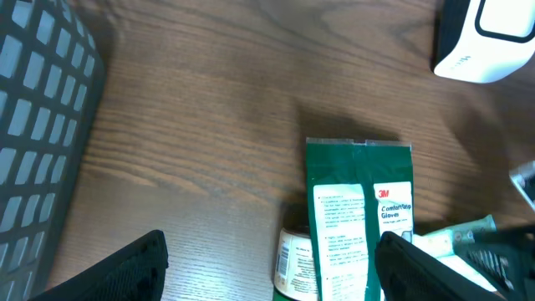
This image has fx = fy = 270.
If every pixel's x were replaced by width minus x, which side would the teal packet at (359, 172) land on, right or left?
=> left
Working up from the photo's lower edge, would the barcode be met sooner than the teal packet at (359, 172)?
=> yes
Trimming the image upward from its lower edge, which of the teal packet at (359, 172) or the barcode is the first to be trimmed off?
=> the barcode
